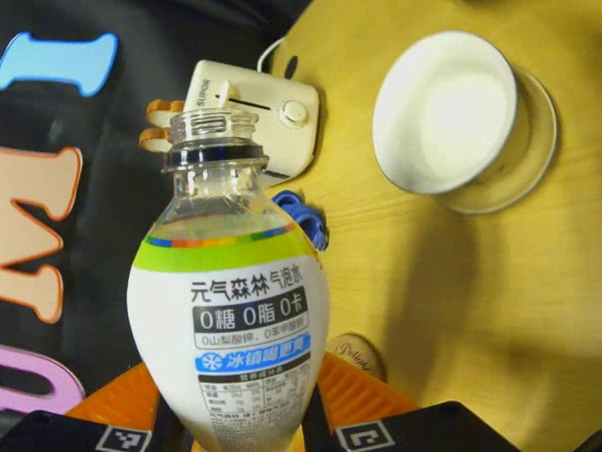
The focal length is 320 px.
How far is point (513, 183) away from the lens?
156mm

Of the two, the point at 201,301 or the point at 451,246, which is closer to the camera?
the point at 201,301

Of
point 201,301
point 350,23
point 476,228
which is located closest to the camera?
point 201,301

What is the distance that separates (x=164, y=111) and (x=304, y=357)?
0.43 meters

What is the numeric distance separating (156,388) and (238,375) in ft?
0.15

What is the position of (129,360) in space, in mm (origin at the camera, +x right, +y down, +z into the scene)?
(-366, 349, 577)

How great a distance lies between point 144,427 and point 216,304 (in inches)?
2.05

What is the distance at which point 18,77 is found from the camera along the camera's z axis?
1.380 feet

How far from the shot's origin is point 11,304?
0.43 meters

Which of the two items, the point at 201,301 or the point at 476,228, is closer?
the point at 201,301

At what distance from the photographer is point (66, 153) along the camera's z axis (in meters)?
0.50

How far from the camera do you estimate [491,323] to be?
0.523ft

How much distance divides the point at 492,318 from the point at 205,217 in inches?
6.94

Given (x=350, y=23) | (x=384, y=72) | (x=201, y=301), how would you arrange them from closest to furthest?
(x=201, y=301), (x=384, y=72), (x=350, y=23)

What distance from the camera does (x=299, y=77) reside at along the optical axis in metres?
0.51

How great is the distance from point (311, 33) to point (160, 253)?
582 mm

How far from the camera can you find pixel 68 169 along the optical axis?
50.8cm

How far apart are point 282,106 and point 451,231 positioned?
0.28 meters

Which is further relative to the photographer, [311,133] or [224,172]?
[311,133]

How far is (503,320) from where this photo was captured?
0.15 m

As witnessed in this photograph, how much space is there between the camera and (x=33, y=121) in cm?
45.7

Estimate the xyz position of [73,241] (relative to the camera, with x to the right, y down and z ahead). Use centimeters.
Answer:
(-44.8, 4.1, 51.6)

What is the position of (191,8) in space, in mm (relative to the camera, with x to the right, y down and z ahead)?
(-237, -605, 571)
